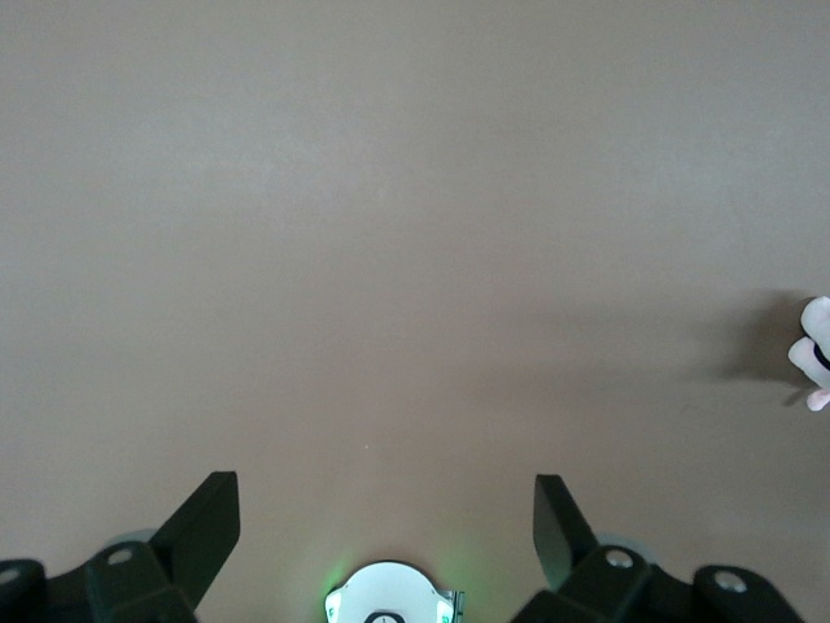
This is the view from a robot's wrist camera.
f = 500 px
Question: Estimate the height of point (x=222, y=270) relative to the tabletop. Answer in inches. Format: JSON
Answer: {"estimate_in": 0.0}

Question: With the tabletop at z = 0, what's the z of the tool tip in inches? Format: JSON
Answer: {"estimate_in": 19.0}

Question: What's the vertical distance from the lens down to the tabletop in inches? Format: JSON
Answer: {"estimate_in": 24.9}

